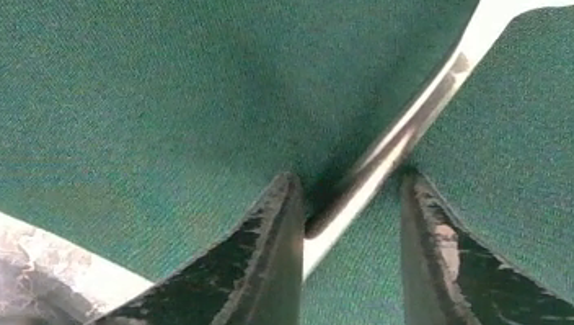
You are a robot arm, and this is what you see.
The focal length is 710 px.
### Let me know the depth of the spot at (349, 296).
6.5 inches or so.

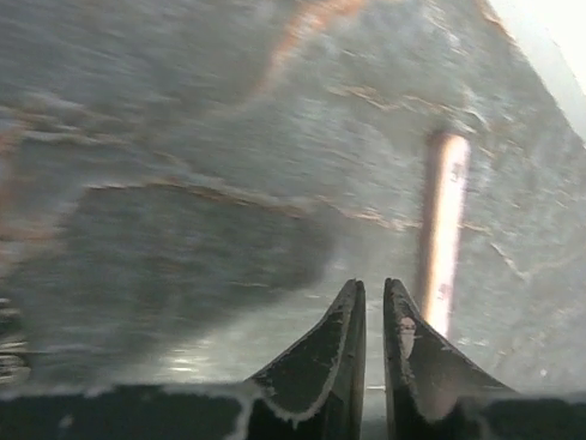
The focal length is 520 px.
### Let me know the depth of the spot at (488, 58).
6.6 inches or so.

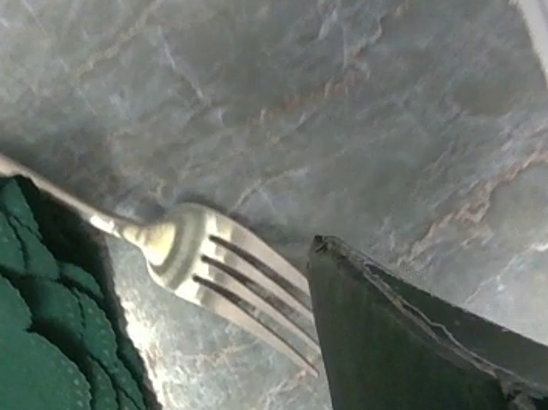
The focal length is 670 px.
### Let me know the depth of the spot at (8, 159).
7.7 inches or so.

